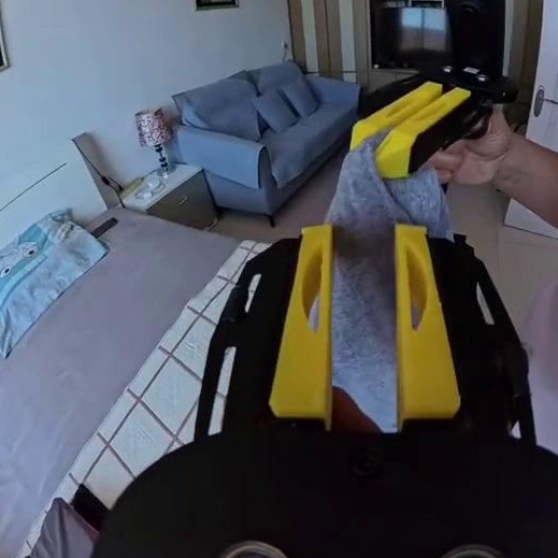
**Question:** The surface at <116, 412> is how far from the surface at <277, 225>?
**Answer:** 2.01 m

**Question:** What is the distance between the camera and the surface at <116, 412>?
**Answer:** 1.00 m

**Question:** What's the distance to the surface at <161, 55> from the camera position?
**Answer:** 2.17 m

